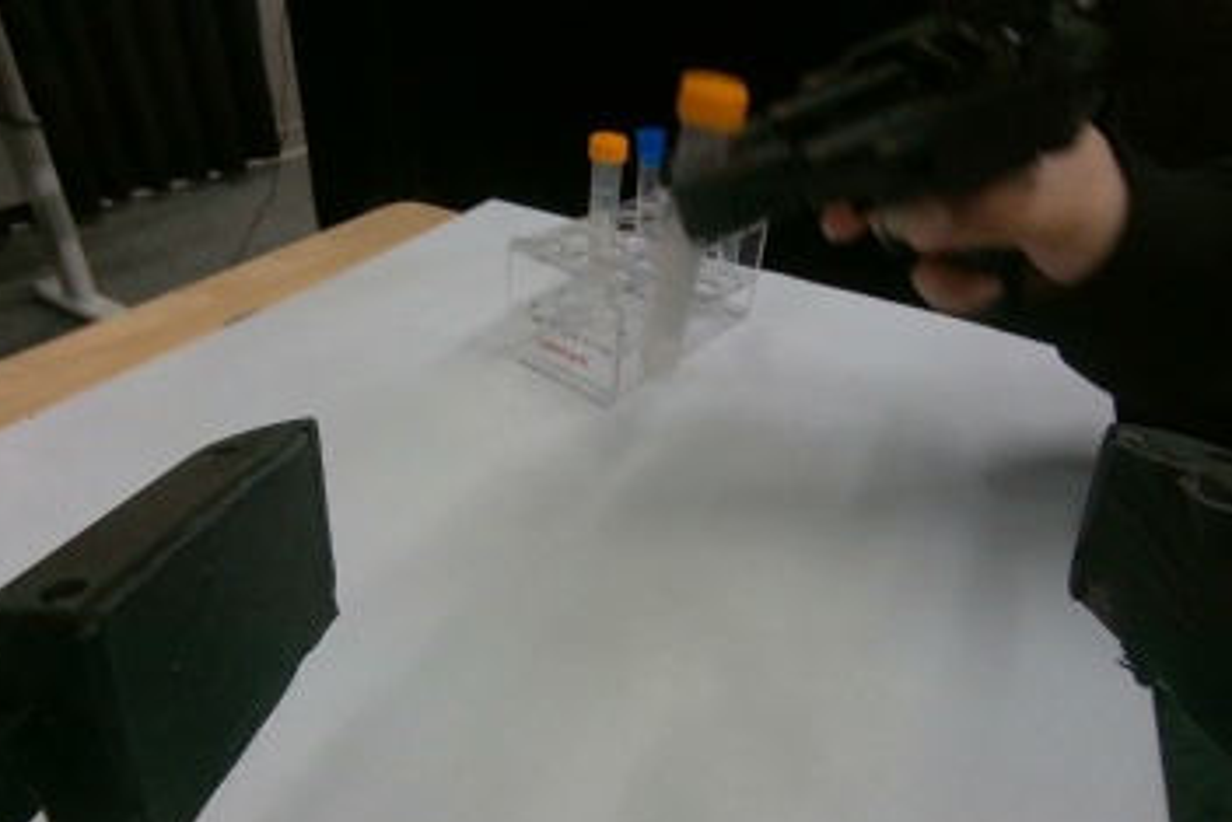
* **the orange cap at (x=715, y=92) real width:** 2 centimeters.
